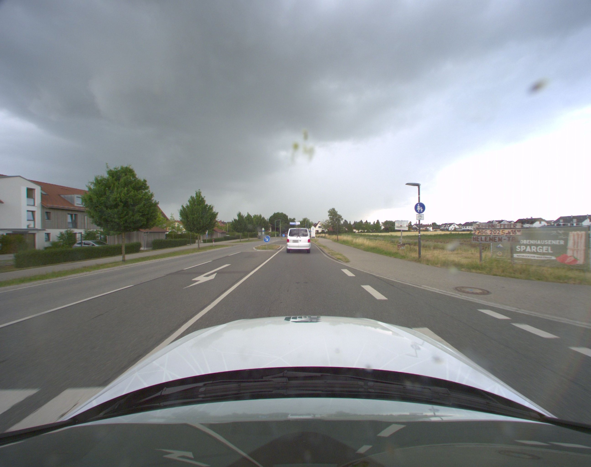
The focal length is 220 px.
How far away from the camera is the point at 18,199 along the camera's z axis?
27376mm

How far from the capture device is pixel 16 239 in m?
25.1

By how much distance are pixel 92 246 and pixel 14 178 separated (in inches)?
738

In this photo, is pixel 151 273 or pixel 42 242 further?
pixel 42 242

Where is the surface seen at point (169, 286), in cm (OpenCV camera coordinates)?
(-384, 156, 651)

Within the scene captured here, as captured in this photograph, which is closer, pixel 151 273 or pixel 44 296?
pixel 44 296

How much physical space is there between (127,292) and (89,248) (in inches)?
790

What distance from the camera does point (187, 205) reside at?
27.9m

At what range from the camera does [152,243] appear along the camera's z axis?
28.6m

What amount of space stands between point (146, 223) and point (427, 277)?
19.2m

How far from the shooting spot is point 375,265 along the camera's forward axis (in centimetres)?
1022

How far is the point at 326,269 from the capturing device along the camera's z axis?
366 inches

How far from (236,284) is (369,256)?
32.3ft

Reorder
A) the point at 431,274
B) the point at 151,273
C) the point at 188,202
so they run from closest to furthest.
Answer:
the point at 431,274
the point at 151,273
the point at 188,202

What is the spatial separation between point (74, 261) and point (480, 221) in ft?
89.1

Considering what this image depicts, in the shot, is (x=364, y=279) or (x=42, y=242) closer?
(x=364, y=279)

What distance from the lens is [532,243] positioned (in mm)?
10646

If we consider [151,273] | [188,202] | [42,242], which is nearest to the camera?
[151,273]

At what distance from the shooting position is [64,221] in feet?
107

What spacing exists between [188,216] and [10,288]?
20.3m

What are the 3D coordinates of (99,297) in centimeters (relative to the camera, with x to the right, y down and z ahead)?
(-501, 161, 553)

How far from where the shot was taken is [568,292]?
5.50 meters

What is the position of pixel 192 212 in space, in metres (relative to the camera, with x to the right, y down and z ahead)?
(-13.25, -2.45, 27.31)
